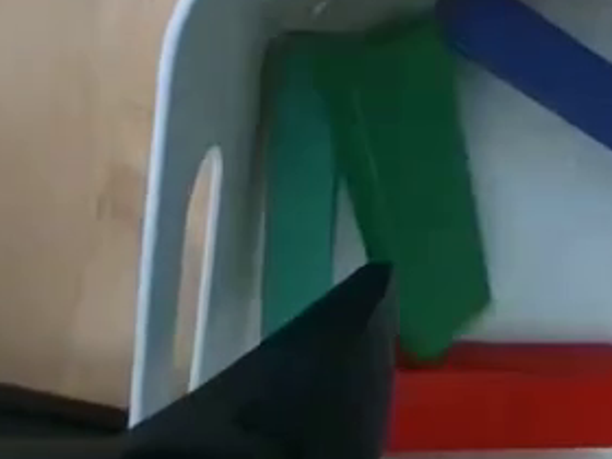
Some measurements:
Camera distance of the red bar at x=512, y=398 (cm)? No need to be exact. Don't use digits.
Eighteen centimetres.
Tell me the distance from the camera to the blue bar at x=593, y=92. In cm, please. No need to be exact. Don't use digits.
Fourteen centimetres.
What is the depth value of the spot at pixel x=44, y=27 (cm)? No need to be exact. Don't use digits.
Seventeen centimetres.
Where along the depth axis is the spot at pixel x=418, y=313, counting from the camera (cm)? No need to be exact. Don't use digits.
Seventeen centimetres.
